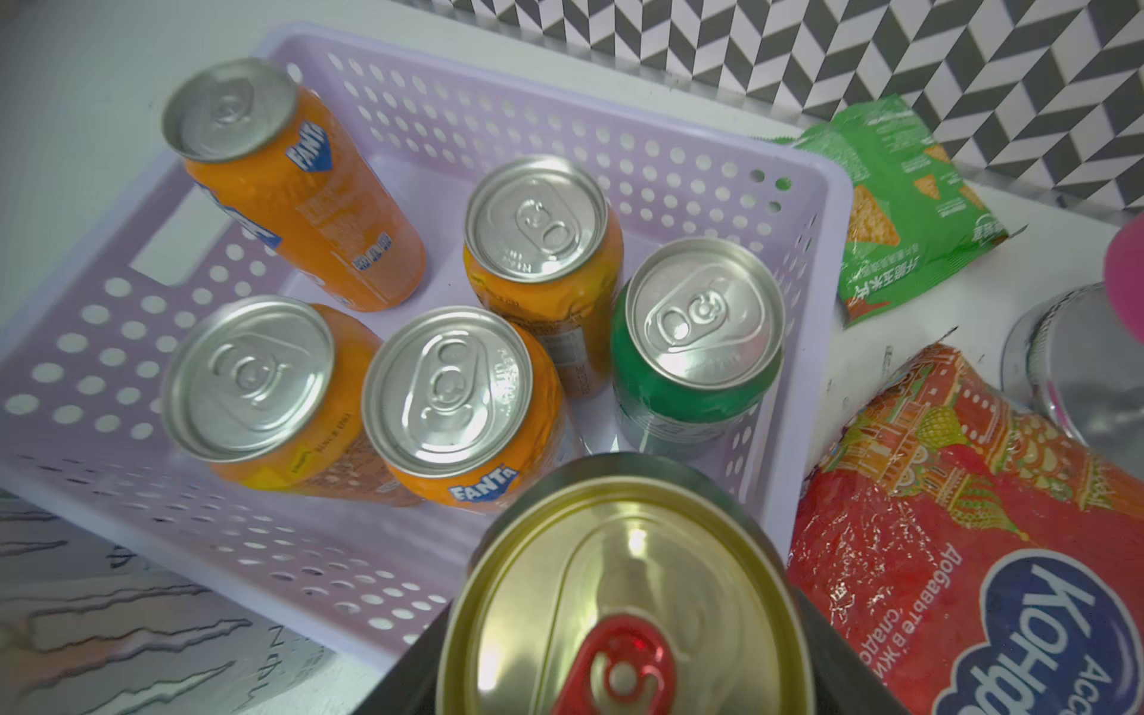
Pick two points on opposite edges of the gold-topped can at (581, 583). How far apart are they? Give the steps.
Actual size ≈ 5.2 cm
Edges: (466, 583), (787, 583)
Apparent size = 787 - 466 = 321 px
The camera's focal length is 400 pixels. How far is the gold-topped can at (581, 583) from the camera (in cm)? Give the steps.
Distance = focal length × actual size / apparent size = 400 × 5.2 / 321 = 6.5 cm
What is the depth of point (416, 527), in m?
0.224
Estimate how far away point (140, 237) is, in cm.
20.8
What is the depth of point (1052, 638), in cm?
16.4
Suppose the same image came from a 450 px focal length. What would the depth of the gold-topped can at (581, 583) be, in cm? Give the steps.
Distance = focal length × actual size / apparent size = 450 × 5.2 / 321 = 7.3 cm
